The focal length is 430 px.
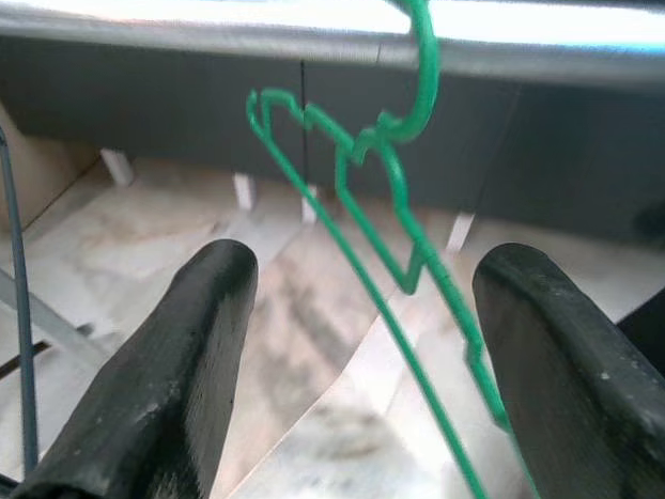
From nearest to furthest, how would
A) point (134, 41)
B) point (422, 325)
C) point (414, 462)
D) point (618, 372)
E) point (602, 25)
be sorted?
point (618, 372) < point (602, 25) < point (134, 41) < point (414, 462) < point (422, 325)

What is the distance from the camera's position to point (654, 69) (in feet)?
0.311

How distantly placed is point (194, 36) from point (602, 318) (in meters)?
0.109

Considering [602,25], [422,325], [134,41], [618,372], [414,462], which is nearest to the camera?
[618,372]

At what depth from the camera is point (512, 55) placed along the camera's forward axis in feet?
0.322

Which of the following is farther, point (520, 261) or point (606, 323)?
point (520, 261)

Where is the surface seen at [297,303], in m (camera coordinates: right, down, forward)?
(-0.080, 0.125, 0.983)

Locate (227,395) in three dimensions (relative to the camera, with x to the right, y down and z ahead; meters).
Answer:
(-0.021, 0.029, 0.084)

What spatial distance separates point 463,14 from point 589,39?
28 millimetres

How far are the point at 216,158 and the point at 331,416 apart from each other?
1.931 feet

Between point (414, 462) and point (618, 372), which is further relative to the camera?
point (414, 462)

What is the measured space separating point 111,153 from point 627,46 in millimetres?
1227

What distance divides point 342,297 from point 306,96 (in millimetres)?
461

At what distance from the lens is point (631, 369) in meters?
0.060

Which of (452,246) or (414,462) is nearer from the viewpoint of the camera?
(414,462)

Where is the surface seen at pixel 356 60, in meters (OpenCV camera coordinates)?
(0.006, -0.048, 0.109)

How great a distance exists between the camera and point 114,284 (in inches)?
39.29

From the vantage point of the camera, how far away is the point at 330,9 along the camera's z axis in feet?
0.315

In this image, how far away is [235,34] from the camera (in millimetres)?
103

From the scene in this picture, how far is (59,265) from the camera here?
1.027 m

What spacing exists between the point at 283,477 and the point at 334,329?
1.013 ft

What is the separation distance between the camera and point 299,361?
35.34 inches

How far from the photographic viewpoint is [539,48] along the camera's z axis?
0.096m
